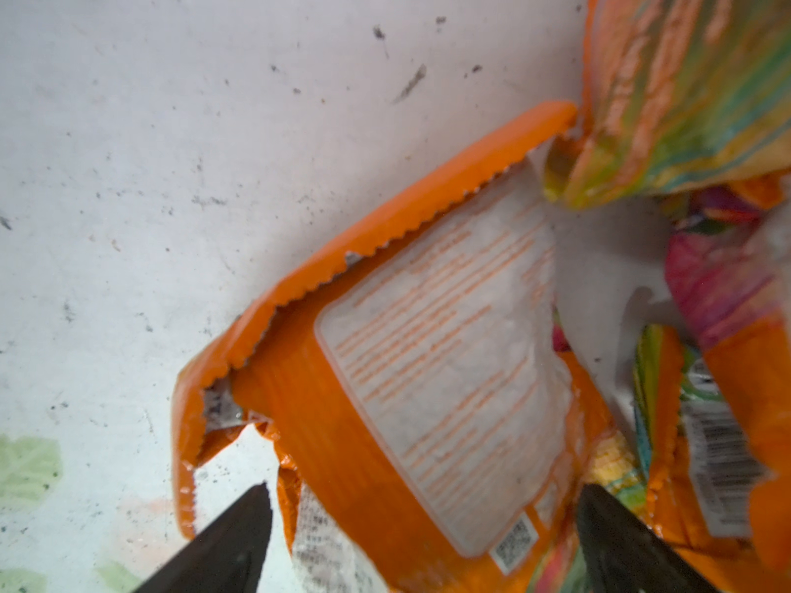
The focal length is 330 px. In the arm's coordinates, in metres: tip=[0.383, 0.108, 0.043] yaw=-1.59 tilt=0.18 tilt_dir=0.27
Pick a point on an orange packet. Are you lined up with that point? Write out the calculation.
Orange packet: at (455, 524)
Going straight down, the gripper lands at: (424, 434)
Error right in the image ≈ 0.008 m
Error up in the image ≈ 0.017 m (measured in the arm's xy plane; from this camera angle, the point appears below the landing spot)
Image right, in the arm's axes = (cos(yaw), sin(yaw)) = (cos(-1.59), sin(-1.59)) = (-0.019, -1.000)
Image up, in the arm's axes = (-sin(yaw), cos(yaw)) = (1.000, -0.019)
Move = error right × image right + error up × image up = 0.008 × (-0.019, -1.000) + 0.017 × (1.000, -0.019) = (0.017, -0.008) m
New position = tip + move = (0.383, 0.108) + (0.017, -0.008) = (0.400, 0.100) m
Distance to move = √(0.017² + (-0.008)²) = 0.019 m
Lined up (within 0.02 m)? 0.019 < 0.02, so yes
